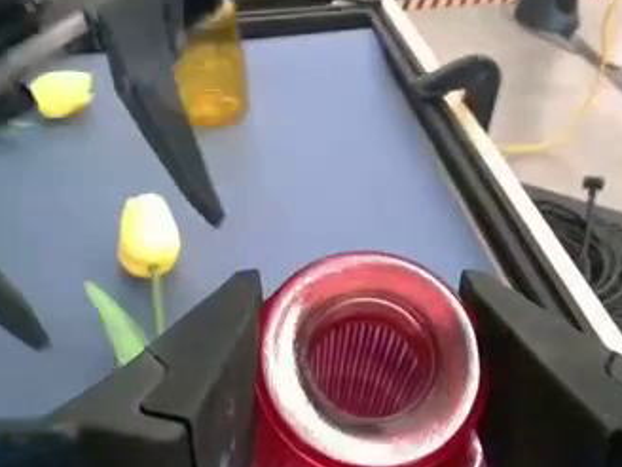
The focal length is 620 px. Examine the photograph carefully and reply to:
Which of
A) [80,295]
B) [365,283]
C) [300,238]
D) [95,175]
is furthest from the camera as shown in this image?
[95,175]

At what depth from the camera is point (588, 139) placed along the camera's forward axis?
1.890 meters

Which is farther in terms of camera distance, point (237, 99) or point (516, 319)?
point (237, 99)

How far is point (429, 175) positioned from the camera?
433 millimetres

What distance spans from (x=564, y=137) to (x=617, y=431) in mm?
2010

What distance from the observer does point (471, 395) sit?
88 mm

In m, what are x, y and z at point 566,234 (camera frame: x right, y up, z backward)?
(0.307, 0.000, -0.739)

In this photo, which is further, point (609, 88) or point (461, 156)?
point (609, 88)

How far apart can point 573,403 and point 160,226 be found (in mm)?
303

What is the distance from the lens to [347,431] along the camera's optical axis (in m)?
0.087

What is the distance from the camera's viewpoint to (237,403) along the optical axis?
8.3 cm

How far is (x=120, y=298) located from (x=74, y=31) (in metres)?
0.190

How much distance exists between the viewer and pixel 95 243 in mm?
380

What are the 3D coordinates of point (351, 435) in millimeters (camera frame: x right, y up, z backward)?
(6, -28, -86)

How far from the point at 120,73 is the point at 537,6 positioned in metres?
2.550

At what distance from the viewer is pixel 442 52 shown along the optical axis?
7.425ft

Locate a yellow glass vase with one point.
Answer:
(211,67)

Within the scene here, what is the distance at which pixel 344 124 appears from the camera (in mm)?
472
